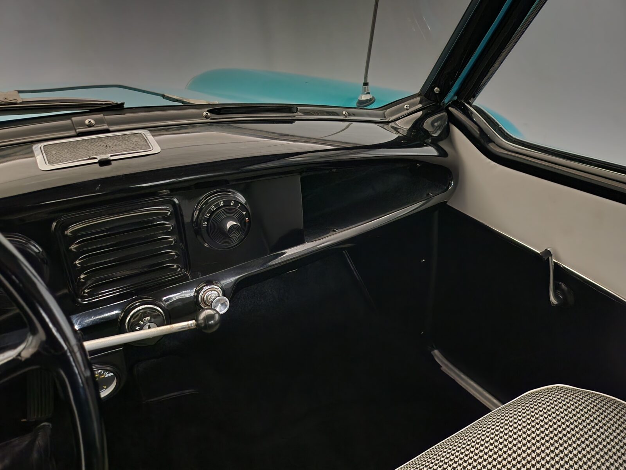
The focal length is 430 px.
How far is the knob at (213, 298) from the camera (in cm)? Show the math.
Edges: (196, 299), (228, 299)
Real size ≈ 4.3 cm
Size in pixels = 228 − 196 = 32 px
Depth = focal length × real size ÷ size in pixels = 430 × 4.3 ÷ 32 = 57.8 cm
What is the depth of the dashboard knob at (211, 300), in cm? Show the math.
Edges: (196, 300), (228, 300)
Real size ≈ 4.3 cm
Size in pixels = 228 − 196 = 32 px
Depth = focal length × real size ÷ size in pixels = 430 × 4.3 ÷ 32 = 57.8 cm
